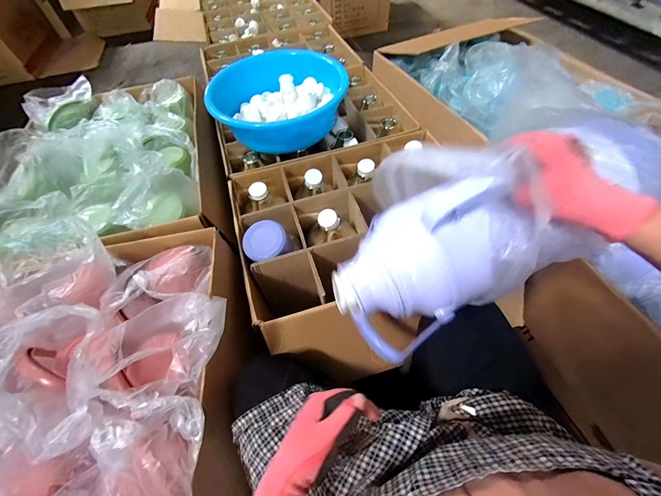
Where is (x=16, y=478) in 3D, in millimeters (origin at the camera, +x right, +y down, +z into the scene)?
(-367, 270, 339)

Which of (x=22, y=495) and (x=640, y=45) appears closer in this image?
(x=22, y=495)

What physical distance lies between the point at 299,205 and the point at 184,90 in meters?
0.57

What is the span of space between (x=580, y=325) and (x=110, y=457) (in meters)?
0.76

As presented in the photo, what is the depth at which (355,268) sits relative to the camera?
1.115 ft

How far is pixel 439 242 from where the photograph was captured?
30.5 centimetres

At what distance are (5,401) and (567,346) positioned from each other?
2.885 feet

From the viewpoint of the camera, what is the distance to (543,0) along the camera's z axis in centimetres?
198.8

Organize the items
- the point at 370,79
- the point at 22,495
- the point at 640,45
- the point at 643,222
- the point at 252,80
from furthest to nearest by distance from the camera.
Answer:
the point at 640,45 > the point at 370,79 > the point at 252,80 > the point at 22,495 > the point at 643,222

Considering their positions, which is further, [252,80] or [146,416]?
[252,80]

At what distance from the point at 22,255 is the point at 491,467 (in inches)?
31.49

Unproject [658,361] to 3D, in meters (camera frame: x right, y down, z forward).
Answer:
(0.504, 0.174, 0.446)

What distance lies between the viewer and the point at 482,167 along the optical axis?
27.7 centimetres

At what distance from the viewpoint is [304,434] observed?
28.9 cm

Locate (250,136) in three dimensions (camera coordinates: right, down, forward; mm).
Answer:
(-213, -295, 771)

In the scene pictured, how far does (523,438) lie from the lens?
0.899 ft

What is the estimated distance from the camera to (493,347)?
468 millimetres

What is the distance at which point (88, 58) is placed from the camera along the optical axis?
78.10 inches

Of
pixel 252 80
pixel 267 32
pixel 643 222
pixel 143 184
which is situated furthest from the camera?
pixel 267 32

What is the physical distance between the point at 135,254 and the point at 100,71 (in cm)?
222.8

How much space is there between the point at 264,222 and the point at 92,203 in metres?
0.39

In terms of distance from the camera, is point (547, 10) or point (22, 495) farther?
point (547, 10)

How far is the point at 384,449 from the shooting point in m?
0.35
